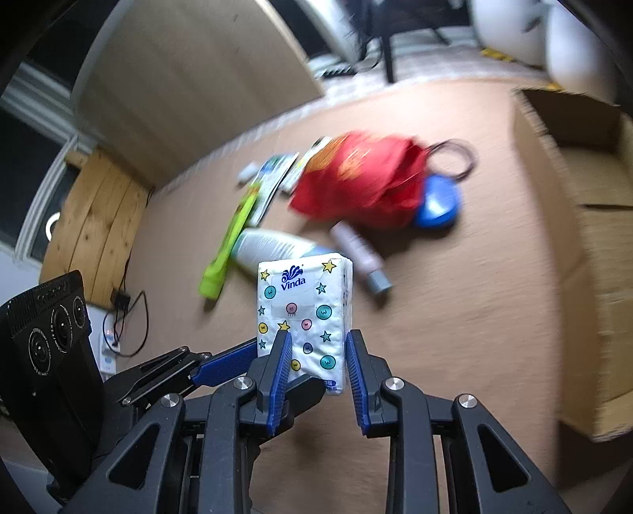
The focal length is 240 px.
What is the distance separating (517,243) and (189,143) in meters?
0.597

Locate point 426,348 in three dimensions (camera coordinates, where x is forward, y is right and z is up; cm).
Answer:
(15.9, 7.8, -5.3)

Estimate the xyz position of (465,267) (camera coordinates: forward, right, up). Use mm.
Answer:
(160, 111, 5)

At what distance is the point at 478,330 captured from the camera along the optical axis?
143 millimetres

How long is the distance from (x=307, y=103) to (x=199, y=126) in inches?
9.26

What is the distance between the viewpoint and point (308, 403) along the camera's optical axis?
105 millimetres

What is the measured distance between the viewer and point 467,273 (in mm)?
159

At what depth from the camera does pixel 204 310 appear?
29.1cm

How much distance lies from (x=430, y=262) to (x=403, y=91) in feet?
0.813

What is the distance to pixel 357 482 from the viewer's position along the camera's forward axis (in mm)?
143

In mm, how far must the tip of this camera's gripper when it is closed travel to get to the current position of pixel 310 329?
15

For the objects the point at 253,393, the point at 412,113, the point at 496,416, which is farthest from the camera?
the point at 412,113

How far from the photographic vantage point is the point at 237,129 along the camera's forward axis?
403 mm

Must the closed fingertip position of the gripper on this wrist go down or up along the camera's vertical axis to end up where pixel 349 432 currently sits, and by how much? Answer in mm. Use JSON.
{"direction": "down", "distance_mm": 89}

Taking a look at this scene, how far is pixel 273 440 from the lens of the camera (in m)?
0.190

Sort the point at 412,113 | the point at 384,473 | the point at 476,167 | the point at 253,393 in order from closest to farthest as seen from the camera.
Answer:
the point at 253,393
the point at 384,473
the point at 476,167
the point at 412,113

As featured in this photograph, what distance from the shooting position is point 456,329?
0.497ft

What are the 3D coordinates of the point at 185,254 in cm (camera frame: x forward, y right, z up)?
(36.2, -21.8, 3.4)

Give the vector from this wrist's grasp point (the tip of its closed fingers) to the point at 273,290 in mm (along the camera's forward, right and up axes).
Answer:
(2, -25, 28)

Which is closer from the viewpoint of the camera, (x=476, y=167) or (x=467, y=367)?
(x=467, y=367)

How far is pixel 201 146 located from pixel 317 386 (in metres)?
0.543

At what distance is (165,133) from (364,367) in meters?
0.601

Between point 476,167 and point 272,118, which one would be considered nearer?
point 476,167

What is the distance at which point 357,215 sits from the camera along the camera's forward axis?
0.620 feet

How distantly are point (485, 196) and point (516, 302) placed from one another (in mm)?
92

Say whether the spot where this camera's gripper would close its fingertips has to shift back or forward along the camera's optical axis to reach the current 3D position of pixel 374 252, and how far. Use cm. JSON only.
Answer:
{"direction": "forward", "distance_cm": 5.8}

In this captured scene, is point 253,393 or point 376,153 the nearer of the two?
point 253,393
